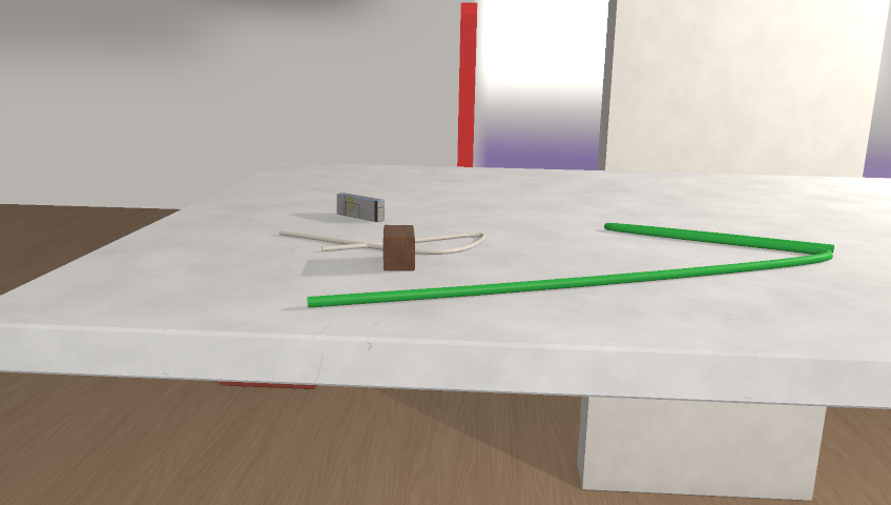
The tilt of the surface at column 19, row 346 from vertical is 0 degrees.
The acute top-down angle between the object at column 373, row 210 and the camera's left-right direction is 39 degrees.
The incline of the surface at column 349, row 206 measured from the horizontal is 90 degrees.
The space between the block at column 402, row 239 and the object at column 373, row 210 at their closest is 5.0 inches.
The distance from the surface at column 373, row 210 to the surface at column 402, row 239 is 6.8 inches.
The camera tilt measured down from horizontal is 14 degrees.
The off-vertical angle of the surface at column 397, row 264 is 3 degrees.
